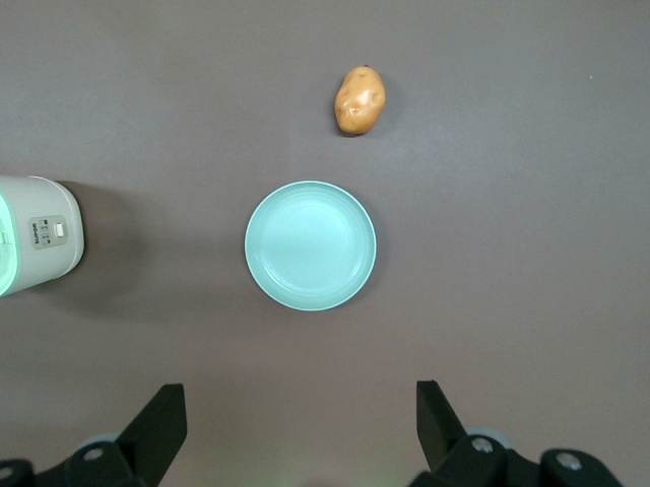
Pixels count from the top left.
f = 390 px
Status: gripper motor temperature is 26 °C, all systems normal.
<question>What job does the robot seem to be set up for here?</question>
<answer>Possibly moving food around</answer>
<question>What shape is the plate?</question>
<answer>The plate is round.</answer>
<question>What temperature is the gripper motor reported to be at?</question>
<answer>The gripper motor is reported to be at 26 °C.</answer>
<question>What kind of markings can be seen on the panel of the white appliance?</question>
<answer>The grey panel has small dark markings beside a white switch.</answer>
<question>How much distance separates the camera from the mint-green plate at column 310, row 245?</question>
<answer>The range from the camera to the mint-green plate at column 310, row 245 is 23.7 inches.</answer>
<question>How far into the scene is the orange-brown potato at column 360, row 98, counting from the camera?</question>
<answer>The range from the camera to the orange-brown potato at column 360, row 98 is 20.9 inches.</answer>
<question>the depth at the cooker at column 36, row 249?</question>
<answer>The cooker at column 36, row 249 has a depth from the camera of 20.1 inches.</answer>
